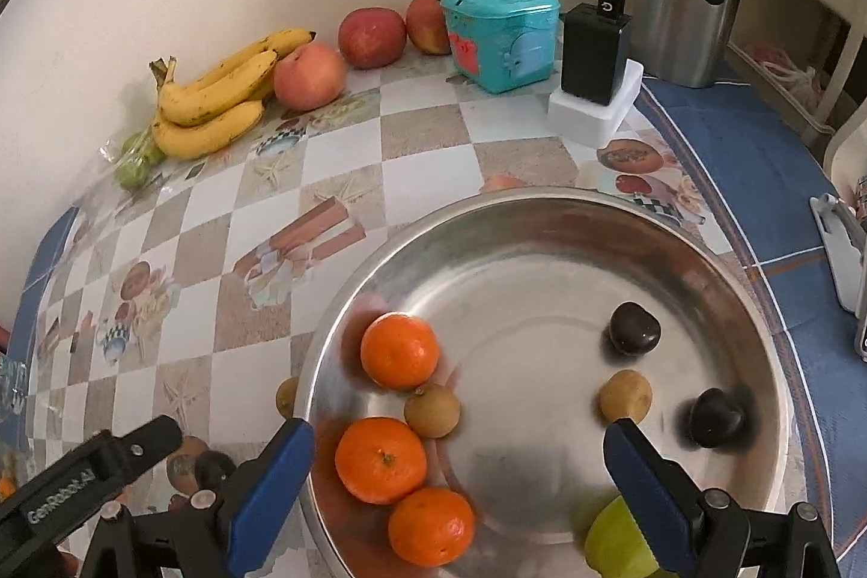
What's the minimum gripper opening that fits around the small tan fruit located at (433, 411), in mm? 24 millimetres, roughly.
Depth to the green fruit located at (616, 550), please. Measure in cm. It's about 11.4 centimetres away.
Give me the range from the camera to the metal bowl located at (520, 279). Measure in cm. I'd estimate 19.9 centimetres.
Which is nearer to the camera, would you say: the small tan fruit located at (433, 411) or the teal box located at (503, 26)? Looks like the small tan fruit.
